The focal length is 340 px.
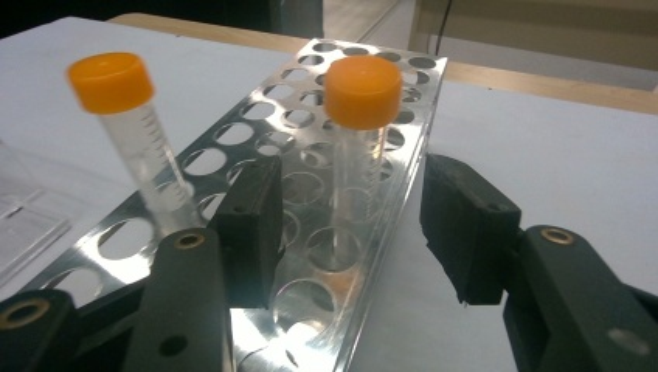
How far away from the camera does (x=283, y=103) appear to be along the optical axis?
190 mm

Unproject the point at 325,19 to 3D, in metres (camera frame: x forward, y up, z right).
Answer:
(2.593, 1.286, -0.026)

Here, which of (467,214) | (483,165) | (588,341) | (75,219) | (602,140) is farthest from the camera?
(602,140)

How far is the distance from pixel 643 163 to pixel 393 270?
0.776 feet

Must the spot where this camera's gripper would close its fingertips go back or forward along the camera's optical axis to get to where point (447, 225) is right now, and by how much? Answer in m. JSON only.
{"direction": "back", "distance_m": 0.024}

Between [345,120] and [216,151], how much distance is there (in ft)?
0.290

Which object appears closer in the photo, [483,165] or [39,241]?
[39,241]

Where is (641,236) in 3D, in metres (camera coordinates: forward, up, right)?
(0.216, -0.033, 0.202)

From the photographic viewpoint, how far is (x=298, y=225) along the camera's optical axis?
0.411ft

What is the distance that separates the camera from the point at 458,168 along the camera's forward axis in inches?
3.69

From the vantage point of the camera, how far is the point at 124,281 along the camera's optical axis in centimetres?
10.3

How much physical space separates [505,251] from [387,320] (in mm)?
114

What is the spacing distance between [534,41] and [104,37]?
143.5 centimetres

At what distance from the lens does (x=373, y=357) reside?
163mm

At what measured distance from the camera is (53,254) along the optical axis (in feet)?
0.665

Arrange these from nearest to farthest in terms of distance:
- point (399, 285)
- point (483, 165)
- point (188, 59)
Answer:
point (399, 285)
point (483, 165)
point (188, 59)

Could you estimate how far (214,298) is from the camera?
5.6cm

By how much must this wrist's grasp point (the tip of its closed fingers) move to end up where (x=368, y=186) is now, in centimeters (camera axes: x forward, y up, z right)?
(0.3, 0.6, 0.5)

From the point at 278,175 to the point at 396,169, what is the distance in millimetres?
66

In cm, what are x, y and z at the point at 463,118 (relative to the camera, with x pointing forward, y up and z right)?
(31.5, 6.3, 12.6)

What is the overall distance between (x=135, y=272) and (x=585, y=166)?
31.3 centimetres

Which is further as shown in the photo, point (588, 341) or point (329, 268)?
point (329, 268)

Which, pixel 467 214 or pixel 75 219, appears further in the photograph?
pixel 75 219

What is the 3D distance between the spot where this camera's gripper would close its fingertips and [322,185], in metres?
0.031

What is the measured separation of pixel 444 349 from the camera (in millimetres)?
165

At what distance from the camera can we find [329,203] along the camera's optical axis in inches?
5.23

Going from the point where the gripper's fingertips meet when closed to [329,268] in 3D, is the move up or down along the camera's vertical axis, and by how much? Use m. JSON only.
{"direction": "down", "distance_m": 0.021}
